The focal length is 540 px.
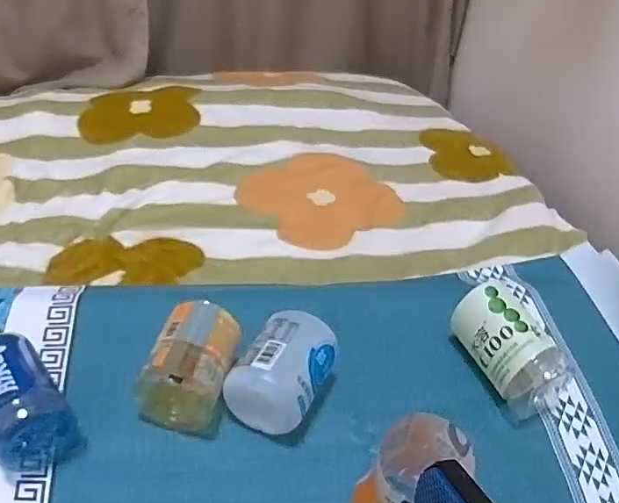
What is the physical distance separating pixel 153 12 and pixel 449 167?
2.770ft

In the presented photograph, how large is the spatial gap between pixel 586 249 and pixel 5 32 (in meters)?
1.335

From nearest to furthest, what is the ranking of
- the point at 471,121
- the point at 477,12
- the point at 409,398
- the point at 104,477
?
the point at 104,477, the point at 409,398, the point at 477,12, the point at 471,121

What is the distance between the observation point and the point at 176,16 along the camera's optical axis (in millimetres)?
1311

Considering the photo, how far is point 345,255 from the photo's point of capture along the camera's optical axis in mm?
830

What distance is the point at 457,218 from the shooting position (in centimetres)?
92.8

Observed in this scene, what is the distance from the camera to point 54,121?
3.390ft

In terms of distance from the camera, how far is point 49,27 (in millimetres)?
1160

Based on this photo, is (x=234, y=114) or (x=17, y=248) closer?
(x=17, y=248)

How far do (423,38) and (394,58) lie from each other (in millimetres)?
111

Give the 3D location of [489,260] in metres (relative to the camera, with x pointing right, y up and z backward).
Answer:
(0.286, -0.009, -0.824)

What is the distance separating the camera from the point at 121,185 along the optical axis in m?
0.903

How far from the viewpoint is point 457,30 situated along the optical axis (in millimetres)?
1446

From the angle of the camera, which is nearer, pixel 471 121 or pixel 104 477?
pixel 104 477

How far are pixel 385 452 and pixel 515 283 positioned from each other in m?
0.330

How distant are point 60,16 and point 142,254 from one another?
2.571 ft

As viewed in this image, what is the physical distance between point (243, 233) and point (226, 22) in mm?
806

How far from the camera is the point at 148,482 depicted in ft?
1.068

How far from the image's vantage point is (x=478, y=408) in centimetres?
41.2

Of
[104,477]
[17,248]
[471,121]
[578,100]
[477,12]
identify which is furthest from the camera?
[471,121]

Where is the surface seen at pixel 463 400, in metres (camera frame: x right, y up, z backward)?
(0.129, -0.116, -0.418)

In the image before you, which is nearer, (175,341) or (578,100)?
(175,341)

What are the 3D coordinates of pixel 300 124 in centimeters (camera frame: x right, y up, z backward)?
(-1.2, 26.7, -112.0)
